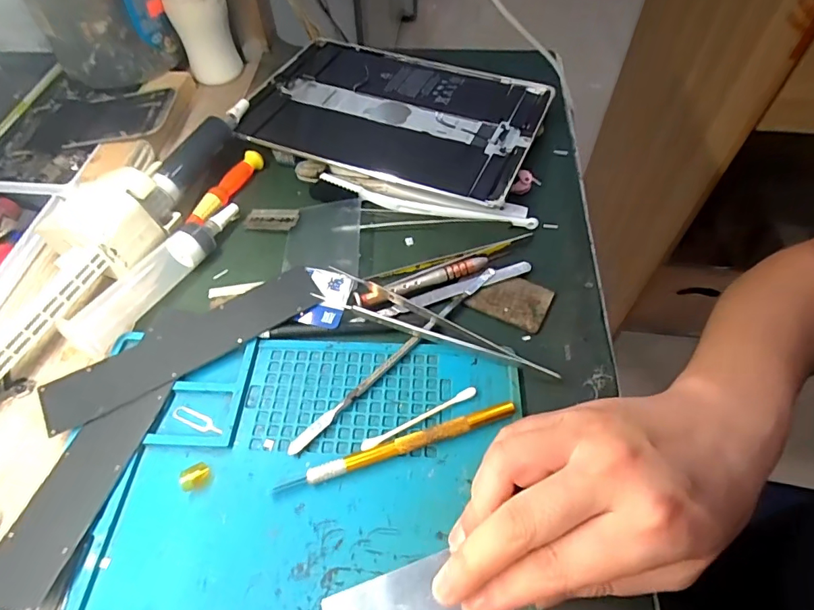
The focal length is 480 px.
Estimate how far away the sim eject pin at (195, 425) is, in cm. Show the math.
Opposite edges: (175, 409), (222, 433)
Physical size across the line of sight ≈ 2.9 cm
Apparent size = √((222 − 175)² + (433 − 409)²) = 53 px
Distance from the camera = focal length × physical size / apparent size = 480 × 2.9 / 53 = 26.3 cm
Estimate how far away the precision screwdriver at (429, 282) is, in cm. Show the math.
Opposite edges: (357, 304), (486, 257)
Physical size across the line of sight ≈ 9.1 cm
Apparent size = √((486 − 357)² + (304 − 257)²) = 137 px
Distance from the camera = focal length × physical size / apparent size = 480 × 9.1 / 137 = 31.9 cm
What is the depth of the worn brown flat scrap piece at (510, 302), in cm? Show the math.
Opposite edges: (466, 300), (539, 330)
Physical size across the line of sight ≈ 5.2 cm
Apparent size = √((539 − 466)² + (330 − 300)²) = 79 px
Distance from the camera = focal length × physical size / apparent size = 480 × 5.2 / 79 = 31.6 cm
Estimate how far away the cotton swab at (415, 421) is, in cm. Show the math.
Opposite edges: (360, 447), (476, 389)
Physical size across the line of sight ≈ 7.2 cm
Apparent size = √((476 − 360)² + (447 − 389)²) = 130 px
Distance from the camera = focal length × physical size / apparent size = 480 × 7.2 / 130 = 26.6 cm
